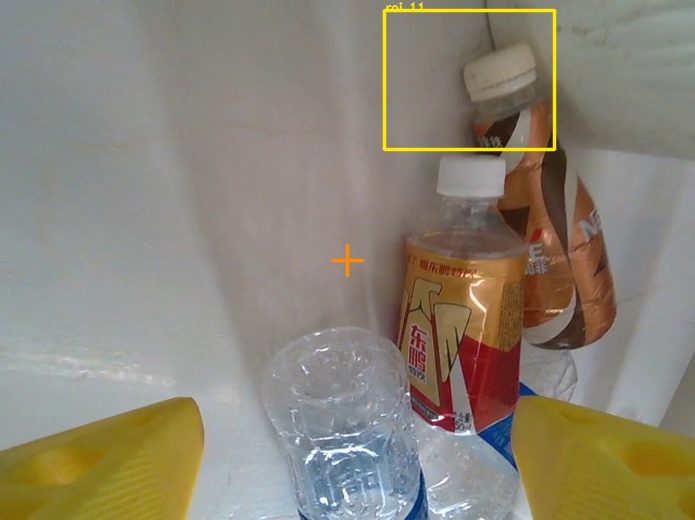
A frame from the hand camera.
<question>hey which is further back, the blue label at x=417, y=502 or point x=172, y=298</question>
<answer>Farther: the blue label at x=417, y=502</answer>
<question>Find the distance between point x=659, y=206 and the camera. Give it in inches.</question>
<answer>Depth: 15.0 inches.</answer>
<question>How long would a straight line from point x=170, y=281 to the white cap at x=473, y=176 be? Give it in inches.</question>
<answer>Around 5.3 inches.</answer>
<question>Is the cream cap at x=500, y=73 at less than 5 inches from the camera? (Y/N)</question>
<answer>N</answer>
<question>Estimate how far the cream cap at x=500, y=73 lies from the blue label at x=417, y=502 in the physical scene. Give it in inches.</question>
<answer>Estimated: 8.0 inches.</answer>
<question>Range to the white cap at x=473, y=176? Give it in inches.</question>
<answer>Roughly 7.4 inches from the viewpoint.</answer>
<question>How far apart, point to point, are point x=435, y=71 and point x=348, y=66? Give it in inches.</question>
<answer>Straight line: 2.0 inches.</answer>
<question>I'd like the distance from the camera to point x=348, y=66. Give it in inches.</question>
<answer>It's about 7.2 inches away.</answer>
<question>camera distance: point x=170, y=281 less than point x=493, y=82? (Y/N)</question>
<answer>Y</answer>
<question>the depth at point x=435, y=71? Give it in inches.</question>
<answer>I'd estimate 8.2 inches.</answer>
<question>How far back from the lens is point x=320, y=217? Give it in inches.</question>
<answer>7.7 inches.</answer>
